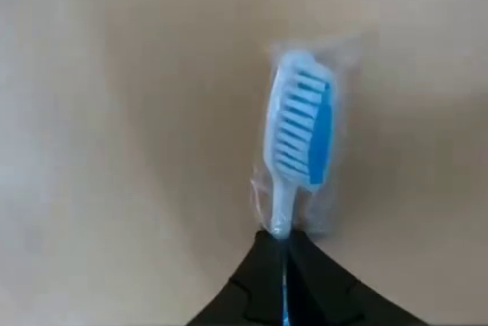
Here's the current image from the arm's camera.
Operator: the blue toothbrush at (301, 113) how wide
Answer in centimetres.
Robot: 1.6 cm.
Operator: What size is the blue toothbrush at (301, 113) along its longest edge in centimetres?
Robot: 4.7 cm.
